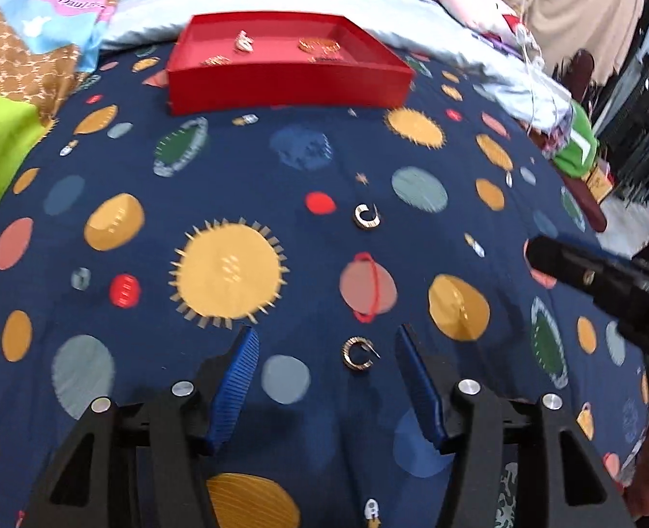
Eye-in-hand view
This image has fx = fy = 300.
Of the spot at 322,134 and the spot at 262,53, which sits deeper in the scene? The spot at 262,53
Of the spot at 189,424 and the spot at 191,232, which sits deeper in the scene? The spot at 191,232
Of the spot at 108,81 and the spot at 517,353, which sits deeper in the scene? The spot at 108,81
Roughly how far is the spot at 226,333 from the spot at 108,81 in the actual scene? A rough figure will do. 15 in
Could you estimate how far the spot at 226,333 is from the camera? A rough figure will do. 6 in
